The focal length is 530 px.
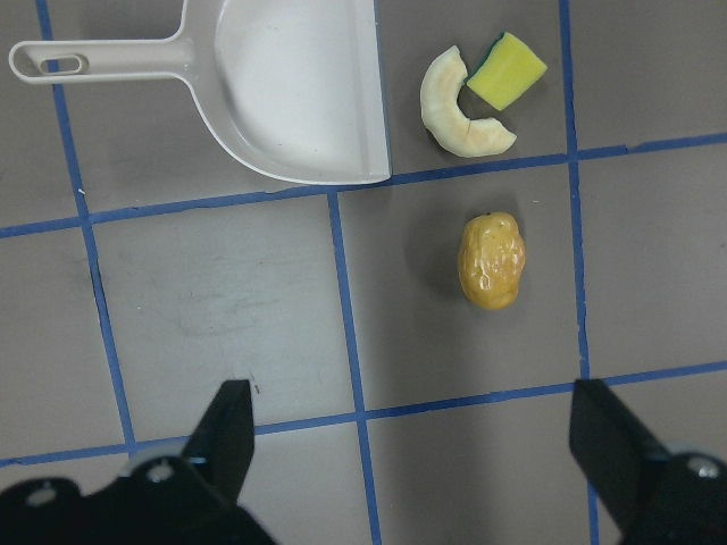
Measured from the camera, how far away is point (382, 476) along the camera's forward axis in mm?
542

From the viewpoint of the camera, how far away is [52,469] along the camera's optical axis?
1.736ft

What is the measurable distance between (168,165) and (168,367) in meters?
0.203

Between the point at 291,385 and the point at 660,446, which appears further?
the point at 291,385

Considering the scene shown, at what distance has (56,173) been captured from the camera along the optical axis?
1.691ft

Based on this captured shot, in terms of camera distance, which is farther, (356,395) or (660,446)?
(356,395)

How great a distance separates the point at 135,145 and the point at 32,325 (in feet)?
0.678

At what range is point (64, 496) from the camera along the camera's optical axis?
0.094 metres

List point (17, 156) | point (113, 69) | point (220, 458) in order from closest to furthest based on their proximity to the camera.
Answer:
1. point (220, 458)
2. point (113, 69)
3. point (17, 156)

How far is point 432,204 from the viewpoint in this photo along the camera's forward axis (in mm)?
532

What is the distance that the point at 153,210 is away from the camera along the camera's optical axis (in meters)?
0.522

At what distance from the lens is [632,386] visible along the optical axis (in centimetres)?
54.5

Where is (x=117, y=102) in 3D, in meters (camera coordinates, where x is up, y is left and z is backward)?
(0.168, 0.250, -0.522)

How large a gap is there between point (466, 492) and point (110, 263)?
1.415ft

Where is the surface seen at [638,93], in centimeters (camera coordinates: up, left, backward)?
(18.0, -27.4, -53.2)

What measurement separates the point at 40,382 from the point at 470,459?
17.46 inches

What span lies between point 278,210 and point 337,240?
0.216 ft

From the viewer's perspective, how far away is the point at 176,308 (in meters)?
0.529

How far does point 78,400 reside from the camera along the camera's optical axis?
0.528 m

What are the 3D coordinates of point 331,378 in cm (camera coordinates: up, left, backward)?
(-10.9, 3.8, -53.5)

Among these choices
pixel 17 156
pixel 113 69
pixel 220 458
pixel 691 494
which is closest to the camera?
pixel 691 494

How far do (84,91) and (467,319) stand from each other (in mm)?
445
